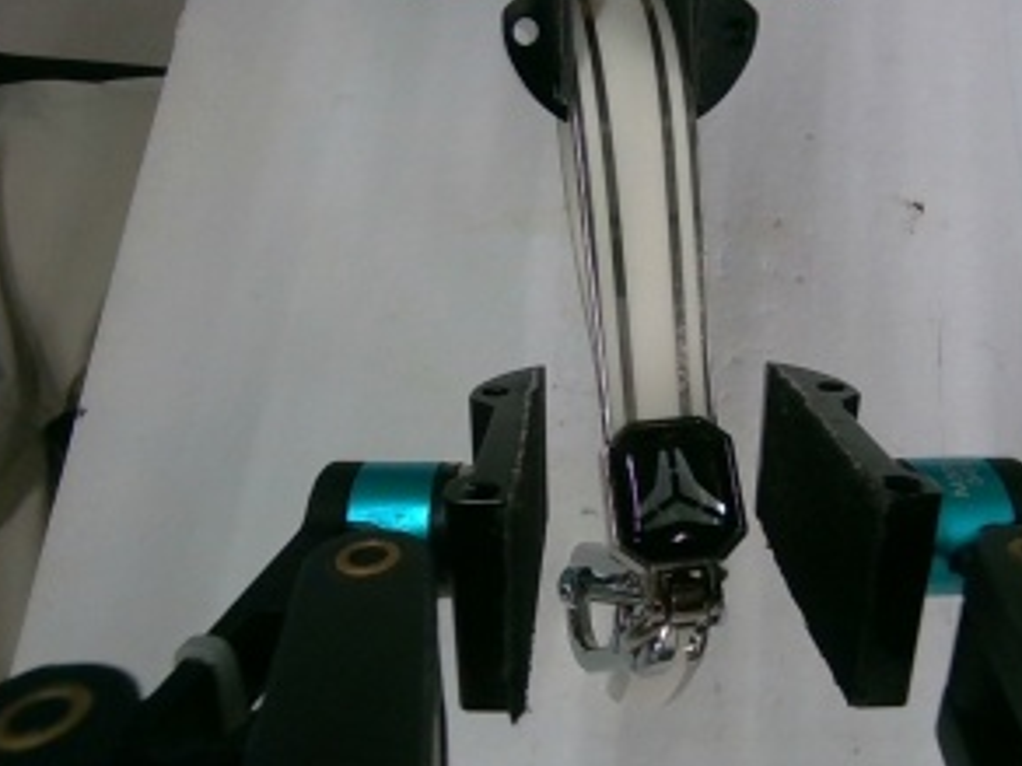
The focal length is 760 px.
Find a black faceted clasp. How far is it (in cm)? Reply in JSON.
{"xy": [673, 463], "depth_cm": 9.3}
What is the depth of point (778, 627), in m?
0.22
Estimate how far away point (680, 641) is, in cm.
9.9
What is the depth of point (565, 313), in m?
0.24
